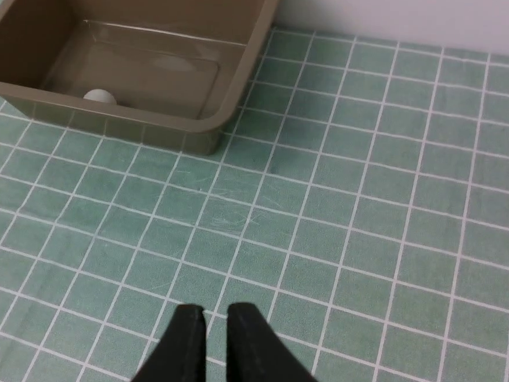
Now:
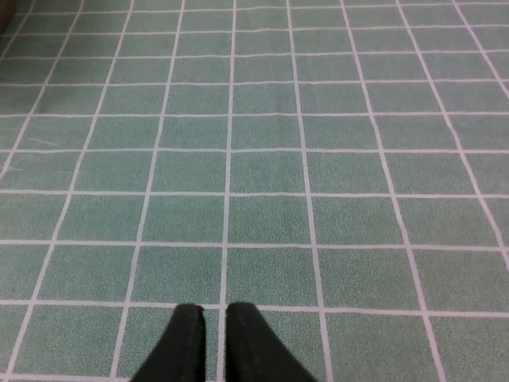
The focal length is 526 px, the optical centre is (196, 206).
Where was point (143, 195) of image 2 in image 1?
[337, 266]
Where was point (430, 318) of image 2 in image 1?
out of view
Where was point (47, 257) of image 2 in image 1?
[273, 300]
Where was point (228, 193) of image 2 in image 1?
[395, 280]
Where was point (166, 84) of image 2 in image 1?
[365, 162]
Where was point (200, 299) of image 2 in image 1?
[364, 358]
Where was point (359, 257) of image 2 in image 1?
[473, 355]
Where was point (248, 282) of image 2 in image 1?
[396, 354]
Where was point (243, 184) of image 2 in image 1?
[407, 275]
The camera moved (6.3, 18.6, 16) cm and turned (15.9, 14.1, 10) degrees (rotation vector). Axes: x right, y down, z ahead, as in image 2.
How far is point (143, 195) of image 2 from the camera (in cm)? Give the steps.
Match in image 1: (337, 266)
Lens distortion: small
Corrected for the turn = (337, 266) rotated by (-15.9, -14.1, -10) degrees = (230, 402)
Parallax in y = 402 - 195 = 207 px
Pixels from centre = 402 - 206 = 196 px
Depth = (focal length * move down - pixels from centre * move ahead) / parallax = (526 * 18.6 - 196 * 16) / 207 = (9783.6 - 3136) / 207 = 6647.6 / 207 = 32.1 cm
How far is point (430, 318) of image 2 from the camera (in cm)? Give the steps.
Match in image 1: out of view, so can't triangulate
Estimated depth ≈ 25.1 cm
